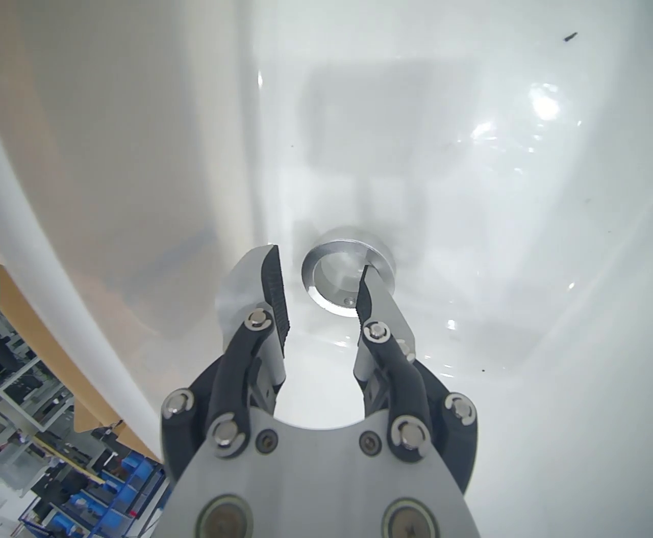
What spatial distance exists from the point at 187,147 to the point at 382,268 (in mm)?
115

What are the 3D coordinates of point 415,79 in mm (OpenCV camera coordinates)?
(37, -73, 89)

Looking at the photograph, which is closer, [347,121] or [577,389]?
[347,121]

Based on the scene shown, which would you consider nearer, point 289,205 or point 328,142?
point 328,142

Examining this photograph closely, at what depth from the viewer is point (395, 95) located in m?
0.09

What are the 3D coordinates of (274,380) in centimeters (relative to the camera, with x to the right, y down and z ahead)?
(-1.7, 4.2, 9.4)

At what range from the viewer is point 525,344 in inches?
5.42

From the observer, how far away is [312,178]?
4.68 inches

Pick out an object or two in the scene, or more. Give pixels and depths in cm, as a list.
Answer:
- metal collar (335,243): 12.5 cm

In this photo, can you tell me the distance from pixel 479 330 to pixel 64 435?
15.642ft

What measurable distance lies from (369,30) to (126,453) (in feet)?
14.83

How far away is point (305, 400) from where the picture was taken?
0.23 metres

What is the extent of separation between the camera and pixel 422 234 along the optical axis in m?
0.12

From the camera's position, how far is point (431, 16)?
0.254ft

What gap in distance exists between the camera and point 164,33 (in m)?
0.09

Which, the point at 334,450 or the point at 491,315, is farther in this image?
the point at 491,315

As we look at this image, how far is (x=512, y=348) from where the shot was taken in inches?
5.58

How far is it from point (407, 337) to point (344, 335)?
8.3 cm
